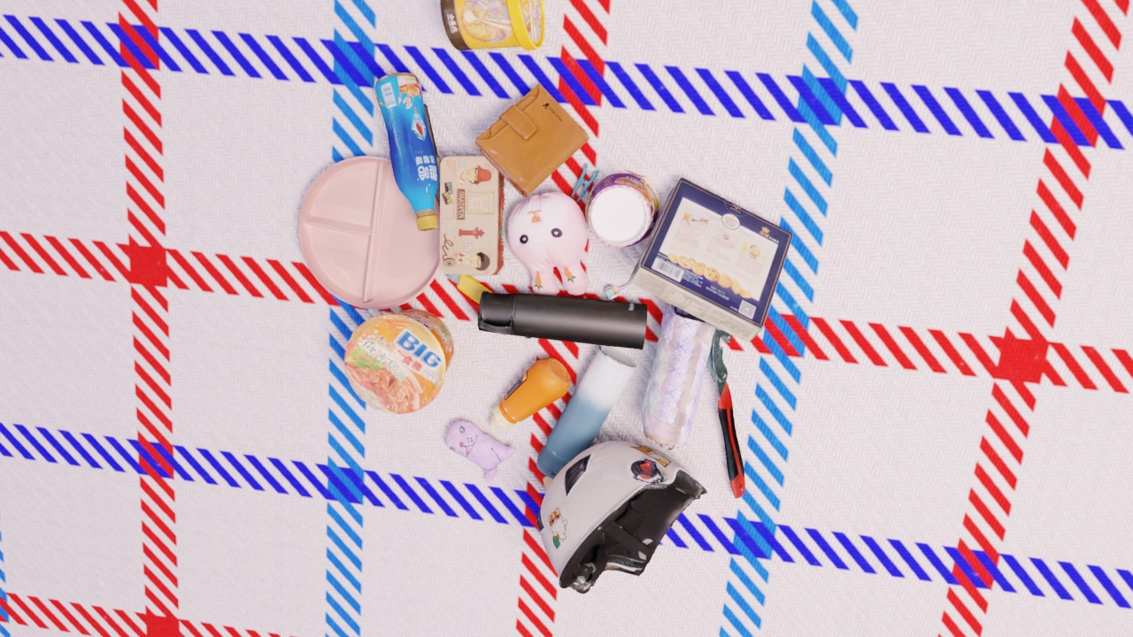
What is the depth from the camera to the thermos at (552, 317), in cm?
117.9
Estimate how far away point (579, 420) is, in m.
1.19
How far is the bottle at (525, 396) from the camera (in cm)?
124.0
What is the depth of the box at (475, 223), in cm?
118.0
